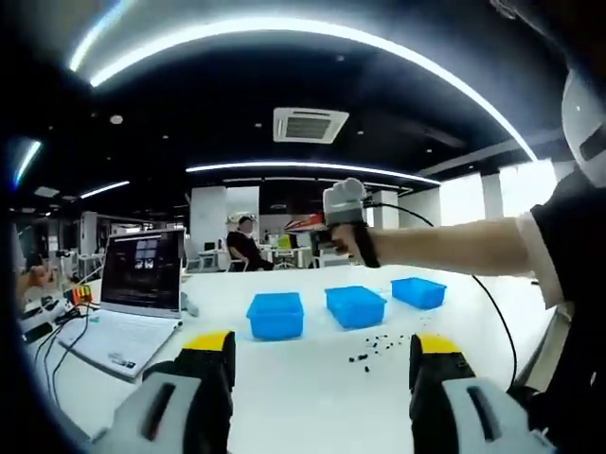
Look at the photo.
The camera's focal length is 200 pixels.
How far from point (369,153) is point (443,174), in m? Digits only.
2.35
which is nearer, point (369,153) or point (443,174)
point (369,153)
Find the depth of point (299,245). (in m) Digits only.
0.36
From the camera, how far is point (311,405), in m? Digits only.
0.19
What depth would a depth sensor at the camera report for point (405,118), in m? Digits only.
2.18
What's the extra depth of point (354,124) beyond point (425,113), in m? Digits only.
0.50
